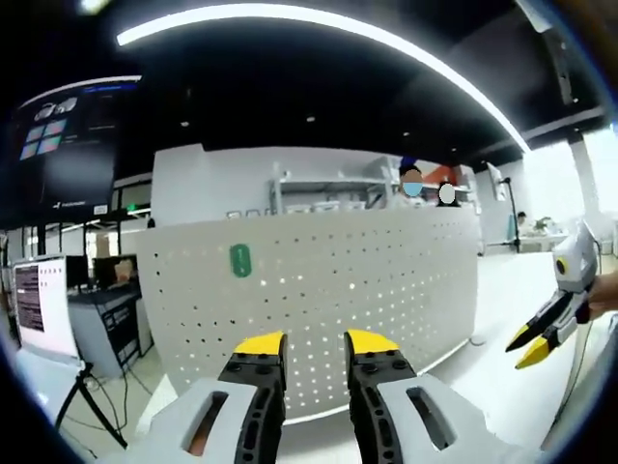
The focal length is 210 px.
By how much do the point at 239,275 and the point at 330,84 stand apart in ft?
7.64

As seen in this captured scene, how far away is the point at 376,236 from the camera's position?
31.9cm

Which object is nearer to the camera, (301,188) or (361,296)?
(361,296)

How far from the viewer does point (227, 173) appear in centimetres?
258.8

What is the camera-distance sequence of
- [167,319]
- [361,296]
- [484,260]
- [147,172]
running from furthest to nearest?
1. [147,172]
2. [484,260]
3. [361,296]
4. [167,319]

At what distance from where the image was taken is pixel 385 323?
318mm

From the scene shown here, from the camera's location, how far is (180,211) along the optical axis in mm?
2268

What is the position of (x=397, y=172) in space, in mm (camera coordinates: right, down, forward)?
(1310, -995, 2853)

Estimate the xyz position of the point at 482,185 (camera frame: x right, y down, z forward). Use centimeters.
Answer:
(418.5, -128.3, 362.4)

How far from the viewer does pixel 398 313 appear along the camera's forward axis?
0.33m

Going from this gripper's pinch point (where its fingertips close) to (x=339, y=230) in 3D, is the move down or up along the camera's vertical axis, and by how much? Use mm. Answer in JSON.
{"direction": "up", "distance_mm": 60}

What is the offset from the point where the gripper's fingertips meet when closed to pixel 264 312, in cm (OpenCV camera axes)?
(-6.4, 5.4, 14.1)

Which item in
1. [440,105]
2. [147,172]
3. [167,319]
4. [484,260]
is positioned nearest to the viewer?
[167,319]

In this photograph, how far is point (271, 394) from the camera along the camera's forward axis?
5.6 centimetres

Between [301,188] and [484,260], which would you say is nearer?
[484,260]

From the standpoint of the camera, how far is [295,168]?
9.488ft

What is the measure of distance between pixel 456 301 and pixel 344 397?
0.33m

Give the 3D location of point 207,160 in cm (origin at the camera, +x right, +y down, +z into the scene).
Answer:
(-148.1, -107.6, 247.9)

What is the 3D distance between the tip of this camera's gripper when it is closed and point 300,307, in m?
0.16

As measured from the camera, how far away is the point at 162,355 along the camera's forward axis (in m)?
0.21

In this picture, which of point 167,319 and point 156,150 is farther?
point 156,150

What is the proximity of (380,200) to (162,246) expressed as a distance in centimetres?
322.4

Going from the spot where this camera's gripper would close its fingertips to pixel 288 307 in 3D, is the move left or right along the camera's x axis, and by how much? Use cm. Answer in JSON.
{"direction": "left", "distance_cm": 3.1}

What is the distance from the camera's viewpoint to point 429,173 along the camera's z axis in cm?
369.2

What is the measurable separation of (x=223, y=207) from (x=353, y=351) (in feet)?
9.10

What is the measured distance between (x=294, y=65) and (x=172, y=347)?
224.0 cm

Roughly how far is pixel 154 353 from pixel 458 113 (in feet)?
17.09
